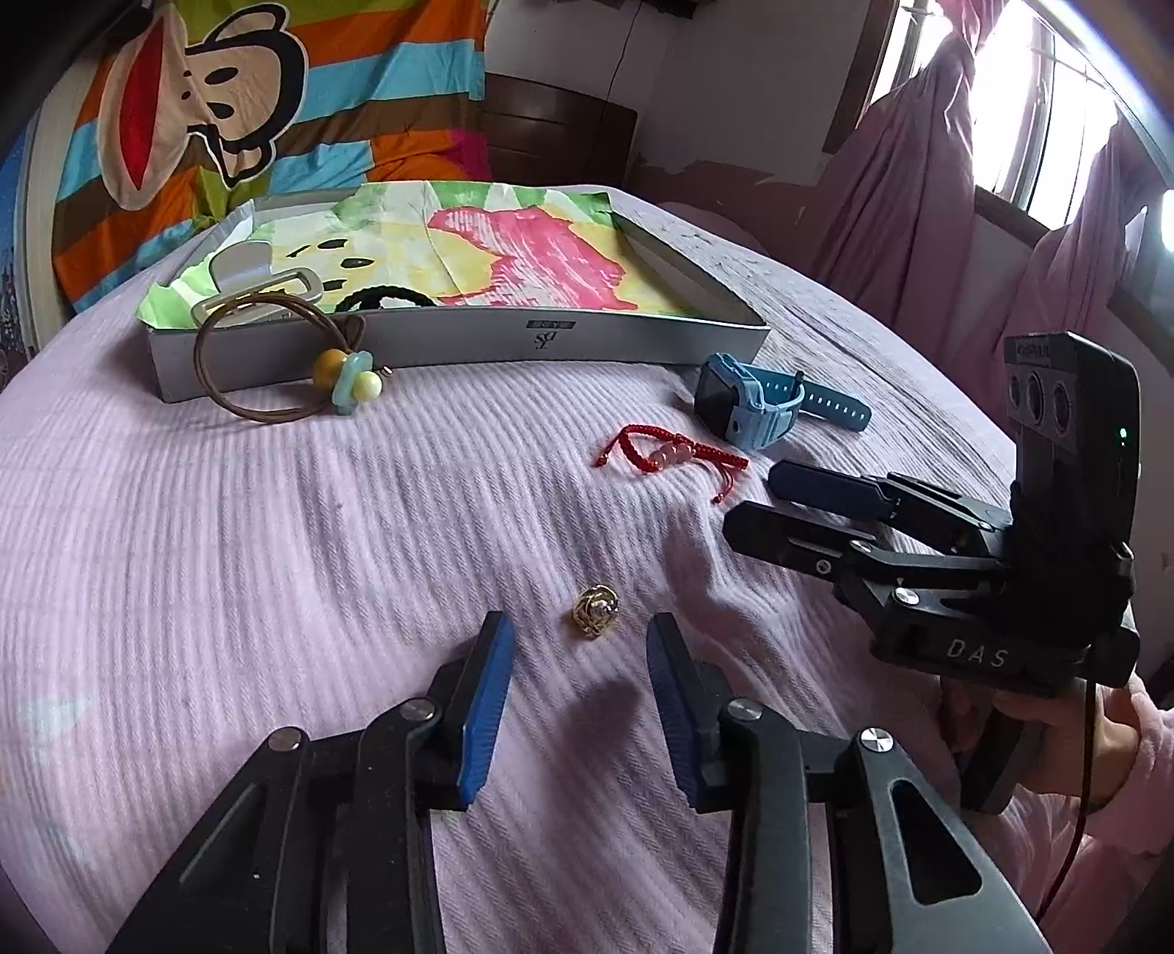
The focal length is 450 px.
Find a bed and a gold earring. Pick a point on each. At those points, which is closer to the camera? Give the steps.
Bed: at (220, 550), depth ≈ 9.5 cm
Gold earring: at (593, 621), depth ≈ 12.7 cm
Comparison: 9.5 < 12.7
Closer: bed
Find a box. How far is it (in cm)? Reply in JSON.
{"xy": [469, 346], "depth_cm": 18.3}
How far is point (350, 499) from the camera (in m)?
0.123
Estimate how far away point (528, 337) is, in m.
0.193
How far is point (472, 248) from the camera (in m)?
0.297
